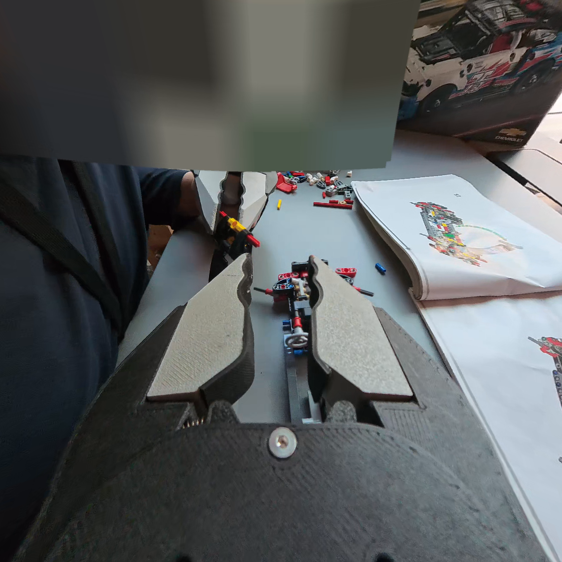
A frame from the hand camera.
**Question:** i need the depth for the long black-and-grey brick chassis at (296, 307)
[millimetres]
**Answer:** 205 mm

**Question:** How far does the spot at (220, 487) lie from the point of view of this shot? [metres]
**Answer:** 0.043 m

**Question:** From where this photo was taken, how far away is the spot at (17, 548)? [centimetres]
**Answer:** 15.8 cm

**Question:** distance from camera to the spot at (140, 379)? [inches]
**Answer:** 2.6 in

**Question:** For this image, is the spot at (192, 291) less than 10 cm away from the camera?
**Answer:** no

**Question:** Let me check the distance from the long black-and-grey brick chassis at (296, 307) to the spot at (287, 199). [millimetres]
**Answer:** 267 mm

